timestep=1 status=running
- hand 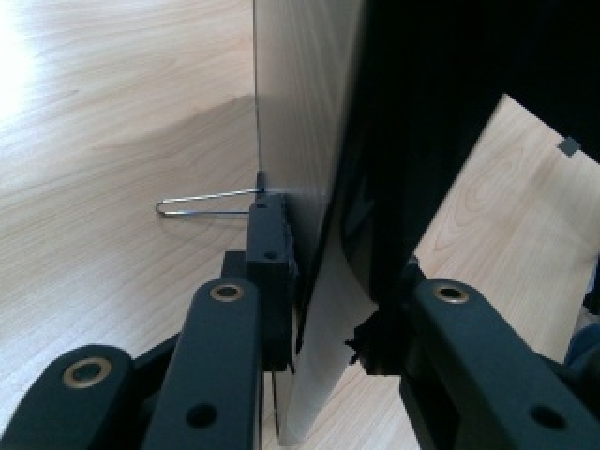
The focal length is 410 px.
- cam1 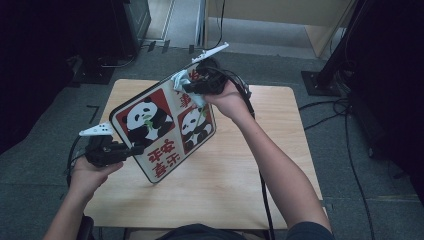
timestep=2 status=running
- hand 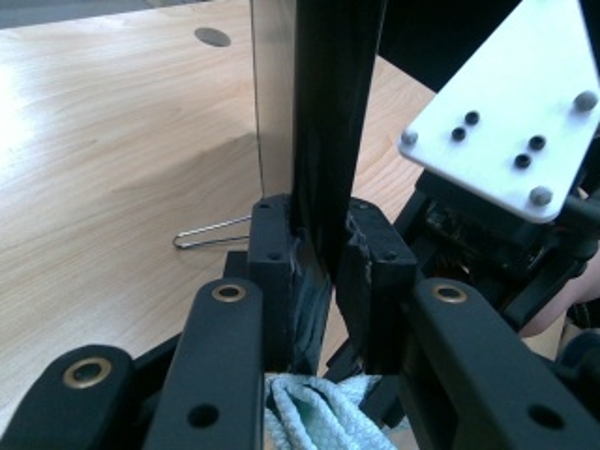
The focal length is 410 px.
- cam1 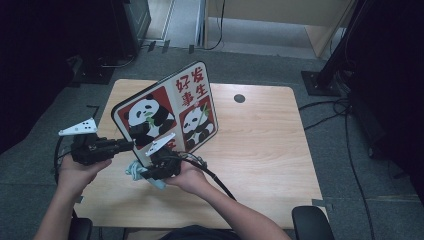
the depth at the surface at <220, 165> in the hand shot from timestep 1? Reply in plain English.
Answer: The z-distance from the camera to the surface at <220, 165> in the hand shot from timestep 1 is 0.317 m.
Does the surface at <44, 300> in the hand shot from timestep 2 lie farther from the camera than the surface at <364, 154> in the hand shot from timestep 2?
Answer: no
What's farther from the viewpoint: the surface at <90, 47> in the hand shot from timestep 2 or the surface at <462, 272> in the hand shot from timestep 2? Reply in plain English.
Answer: Measured from the camera, the farther of the surface at <90, 47> in the hand shot from timestep 2 and the surface at <462, 272> in the hand shot from timestep 2 is the surface at <90, 47> in the hand shot from timestep 2.
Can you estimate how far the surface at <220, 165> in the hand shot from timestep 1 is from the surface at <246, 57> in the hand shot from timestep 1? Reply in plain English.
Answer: The surface at <246, 57> in the hand shot from timestep 1 and the surface at <220, 165> in the hand shot from timestep 1 are 0.157 m apart.
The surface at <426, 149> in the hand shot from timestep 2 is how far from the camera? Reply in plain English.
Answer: The surface at <426, 149> in the hand shot from timestep 2 is at a depth of 0.131 m.
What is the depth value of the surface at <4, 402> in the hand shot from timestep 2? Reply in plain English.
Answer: Along the camera's viewing axis, the surface at <4, 402> in the hand shot from timestep 2 is 0.203 m out.
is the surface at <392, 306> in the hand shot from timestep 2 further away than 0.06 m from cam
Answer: yes
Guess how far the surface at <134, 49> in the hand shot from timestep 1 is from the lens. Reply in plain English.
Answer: From the look of it, the surface at <134, 49> in the hand shot from timestep 1 is 0.356 m from the camera.
